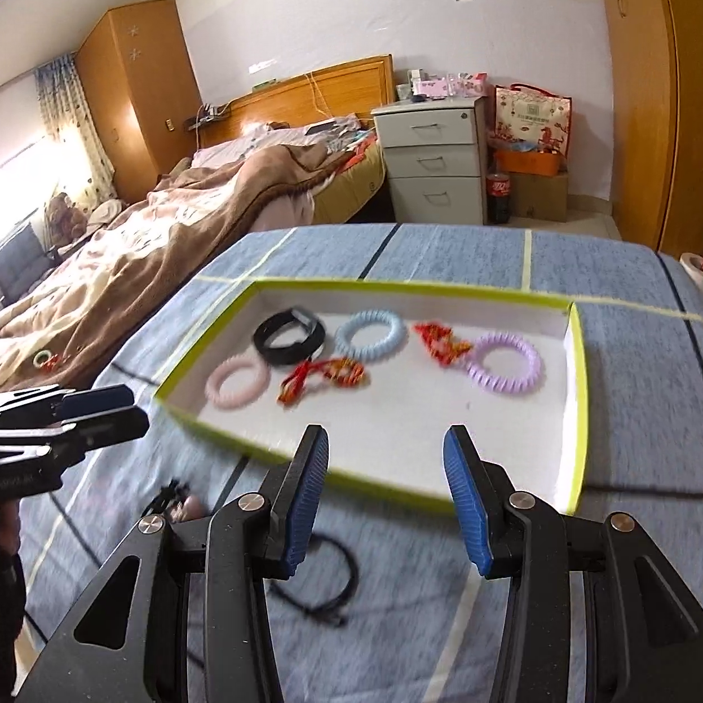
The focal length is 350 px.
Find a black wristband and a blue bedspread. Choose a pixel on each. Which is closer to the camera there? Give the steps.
Black wristband: pixel (296, 353), depth ~ 25.1 cm
Blue bedspread: pixel (668, 452), depth ~ 14.9 cm
Comparison: 14.9 < 25.1
Closer to the camera: blue bedspread
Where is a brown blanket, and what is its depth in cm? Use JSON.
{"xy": [102, 294], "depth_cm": 57.6}
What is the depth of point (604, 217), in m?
1.374
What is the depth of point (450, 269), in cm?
31.9
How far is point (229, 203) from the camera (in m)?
0.835
